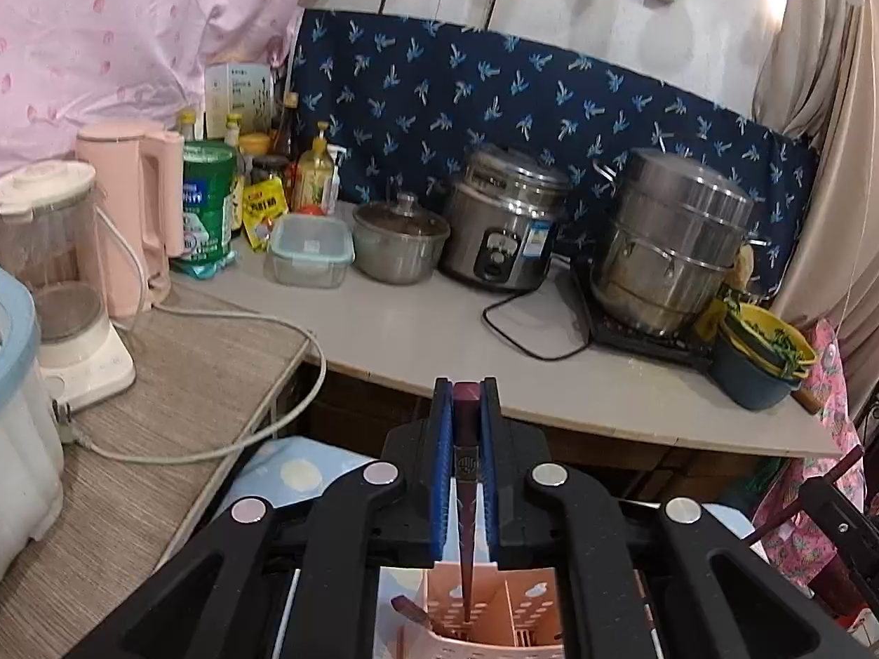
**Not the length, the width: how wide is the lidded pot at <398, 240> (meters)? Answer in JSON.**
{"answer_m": 0.172}

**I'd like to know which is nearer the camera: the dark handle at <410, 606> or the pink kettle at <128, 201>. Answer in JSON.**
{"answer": "dark handle"}

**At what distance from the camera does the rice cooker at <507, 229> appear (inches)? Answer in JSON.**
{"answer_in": 31.6}

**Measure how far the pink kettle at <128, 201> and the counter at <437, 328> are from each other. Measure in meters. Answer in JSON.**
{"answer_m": 0.508}

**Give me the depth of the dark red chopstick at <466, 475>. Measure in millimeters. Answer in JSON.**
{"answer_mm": 117}

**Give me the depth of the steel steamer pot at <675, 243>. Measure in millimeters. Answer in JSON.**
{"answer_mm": 694}

